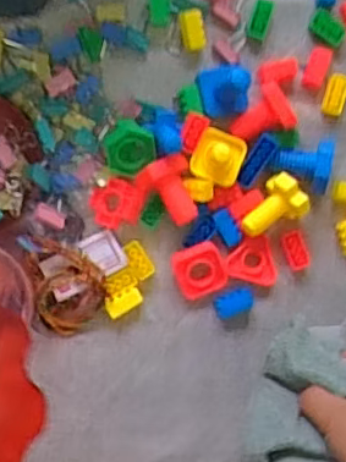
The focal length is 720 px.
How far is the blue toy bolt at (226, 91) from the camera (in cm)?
61.4
